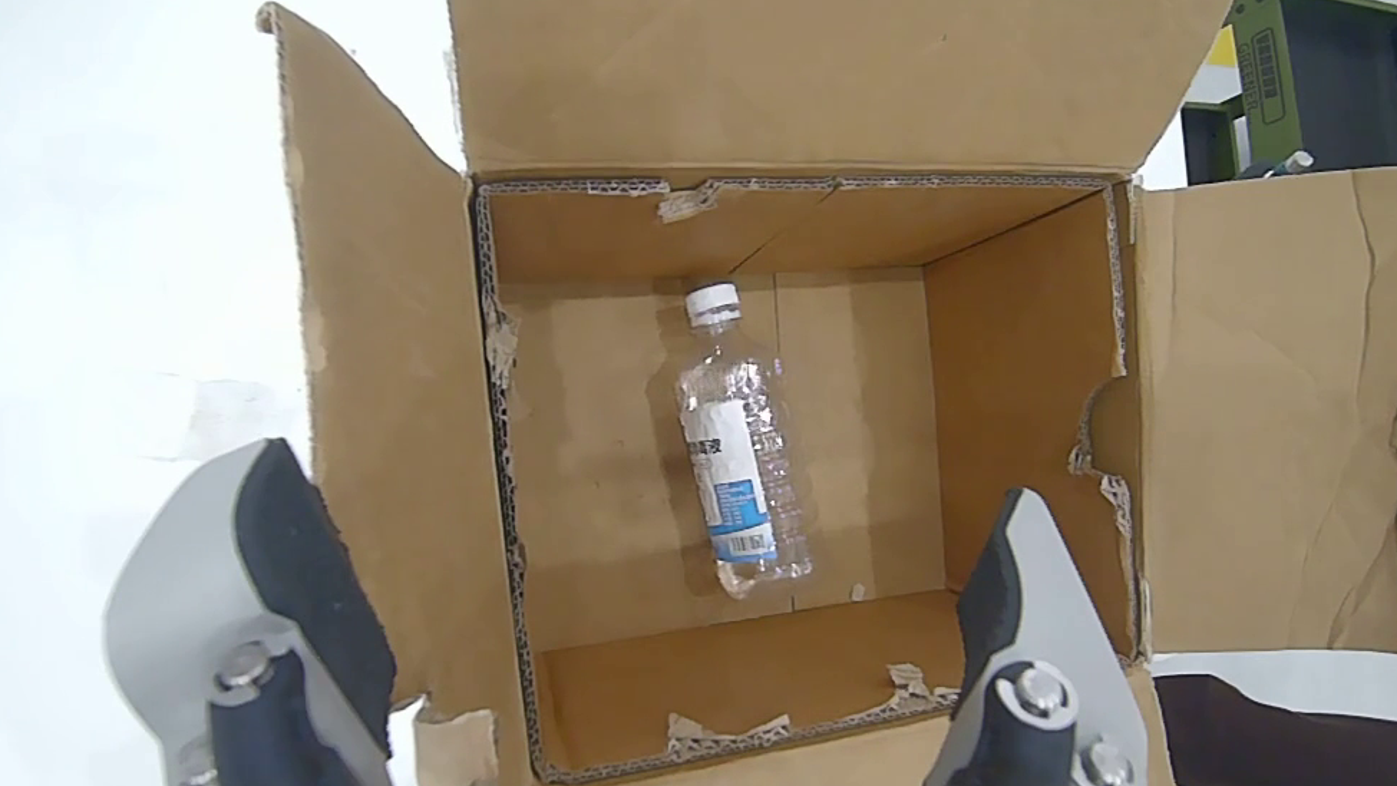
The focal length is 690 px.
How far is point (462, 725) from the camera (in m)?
0.163
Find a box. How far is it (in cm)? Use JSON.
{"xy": [859, 52], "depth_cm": 24.6}
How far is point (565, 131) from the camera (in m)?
0.247
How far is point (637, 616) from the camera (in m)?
0.427
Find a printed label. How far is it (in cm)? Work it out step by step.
Position in the image: (719, 441)
Edge pixels: (709, 403), (748, 561)
Apparent span = √((748 − 709)² + (561 − 403)²) = 163 px
True span ≈ 9.1 cm
Depth = focal length × true span ÷ apparent span = 690 × 9.1 ÷ 163 = 38.5 cm
